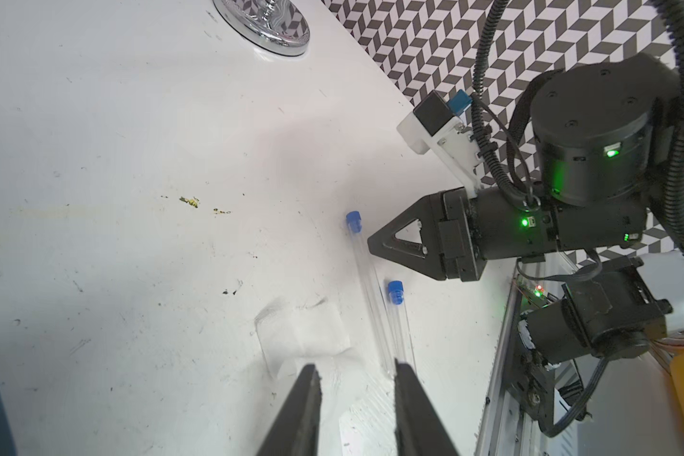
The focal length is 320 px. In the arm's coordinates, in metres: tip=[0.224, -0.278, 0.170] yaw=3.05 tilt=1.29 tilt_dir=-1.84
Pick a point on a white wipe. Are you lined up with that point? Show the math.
White wipe: at (303, 334)
Where the gripper would land if it went straight down: (204, 445)
Error right in the image ≈ 0.060 m
Error up in the image ≈ 0.072 m
Image right, in the arm's axes = (cos(yaw), sin(yaw)) = (cos(3.05), sin(3.05)) = (-0.996, 0.091)
Image up, in the arm's axes = (-sin(yaw), cos(yaw)) = (-0.091, -0.996)
Move = error right * image right + error up * image up = 0.060 * (-0.996, 0.091) + 0.072 * (-0.091, -0.996) = (-0.066, -0.066) m
New position = tip + move = (0.224, -0.278) + (-0.066, -0.066) = (0.158, -0.344) m
Distance to move = sqrt((-0.066)^2 + (-0.066)^2) = 0.093 m
Lined up (within 0.02 m)? 0.093 >= 0.02, so no
